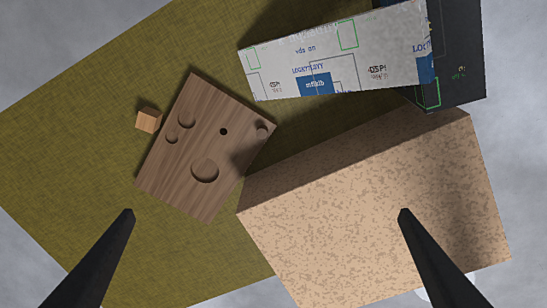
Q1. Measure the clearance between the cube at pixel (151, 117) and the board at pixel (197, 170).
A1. 0.005 m

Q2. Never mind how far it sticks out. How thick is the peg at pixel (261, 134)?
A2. 0.014 m

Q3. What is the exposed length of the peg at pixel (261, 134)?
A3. 0.014 m

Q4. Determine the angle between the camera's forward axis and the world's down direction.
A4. 24°

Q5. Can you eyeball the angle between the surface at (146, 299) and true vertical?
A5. 90°

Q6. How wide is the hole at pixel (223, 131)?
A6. 0.010 m

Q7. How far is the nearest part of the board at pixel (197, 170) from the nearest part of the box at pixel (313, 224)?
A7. 0.006 m

